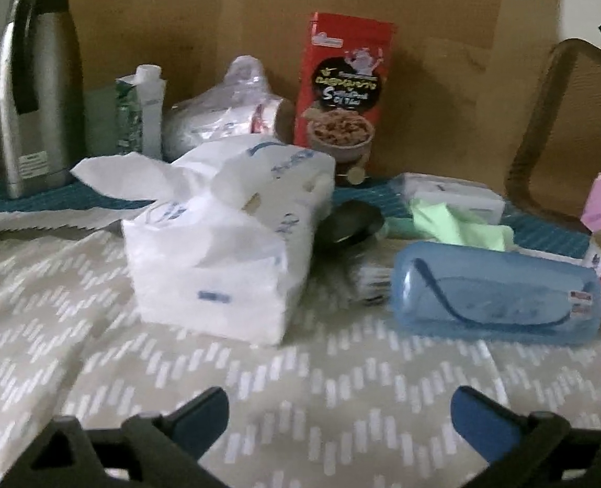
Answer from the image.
**Checking: how far is the patterned tablecloth near [74, 339] from my camera right now? Roughly is fine. Spell it out.**
one hundred seventy-six millimetres

**Report the depth value at the spot at pixel [156, 101]. Roughly is fine. Spell it out.**
three hundred seventy-nine millimetres

**Find out if the spot at pixel [53, 356] is farther than 80 millimetres from the camera
Reply YES or NO.**
YES

**which is nearer, the spot at pixel [200, 364] or the spot at pixel [424, 30]**
the spot at pixel [200, 364]

**The spot at pixel [254, 418] is how far from the camera? Roughly is fine. Spell it out.**
one hundred fifty millimetres

**the spot at pixel [192, 3] vs the spot at pixel [545, 359], which is further away**
the spot at pixel [192, 3]

**How much distance lies between the spot at pixel [545, 359] and the patterned tablecloth near [74, 339], point to point? Roughly is fine. Spell it out.**
two hundred sixty-two millimetres

